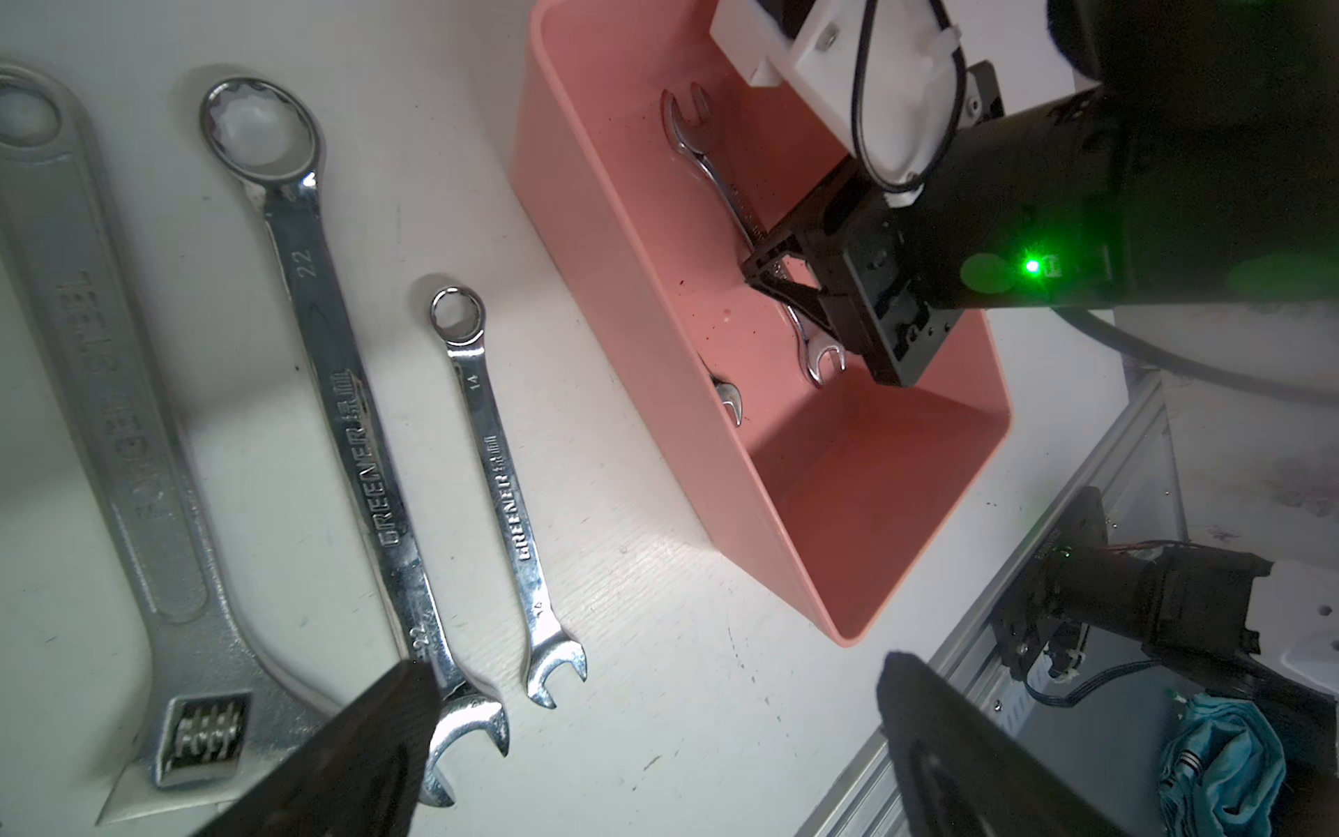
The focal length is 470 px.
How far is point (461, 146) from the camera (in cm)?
19.1
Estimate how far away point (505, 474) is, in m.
0.199
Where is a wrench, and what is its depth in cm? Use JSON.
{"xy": [457, 306], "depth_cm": 19.1}
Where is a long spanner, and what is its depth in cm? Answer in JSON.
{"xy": [225, 725], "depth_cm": 15.3}
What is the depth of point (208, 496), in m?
0.157
